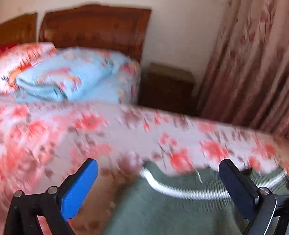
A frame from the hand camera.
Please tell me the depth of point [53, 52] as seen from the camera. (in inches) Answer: 38.1 inches.
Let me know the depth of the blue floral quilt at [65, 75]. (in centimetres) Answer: Around 64.8 centimetres.
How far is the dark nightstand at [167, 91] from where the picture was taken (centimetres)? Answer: Estimated at 135.8 centimetres.
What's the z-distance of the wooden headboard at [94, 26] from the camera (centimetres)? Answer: It's roughly 128.2 centimetres from the lens.
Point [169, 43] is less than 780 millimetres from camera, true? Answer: No
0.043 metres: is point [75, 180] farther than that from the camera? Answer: Yes
